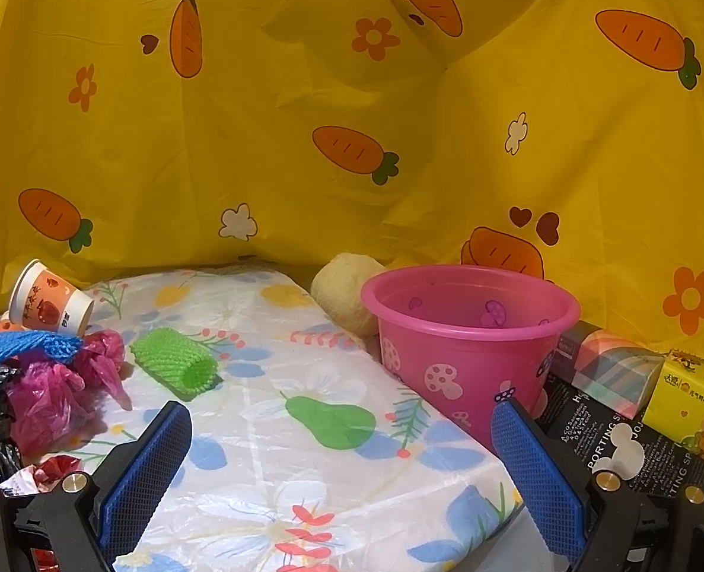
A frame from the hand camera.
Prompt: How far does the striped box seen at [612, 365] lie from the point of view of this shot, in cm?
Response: Approx. 36.1 centimeters

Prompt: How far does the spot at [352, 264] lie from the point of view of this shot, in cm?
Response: Approx. 59.0 centimeters

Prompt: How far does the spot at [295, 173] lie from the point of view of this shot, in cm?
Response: Approx. 62.2 centimeters

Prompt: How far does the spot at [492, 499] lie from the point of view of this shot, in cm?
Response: Approx. 20.9 centimeters

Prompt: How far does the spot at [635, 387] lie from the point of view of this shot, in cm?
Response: Approx. 32.9 centimeters

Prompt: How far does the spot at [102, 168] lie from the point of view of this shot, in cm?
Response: Approx. 46.4 centimeters

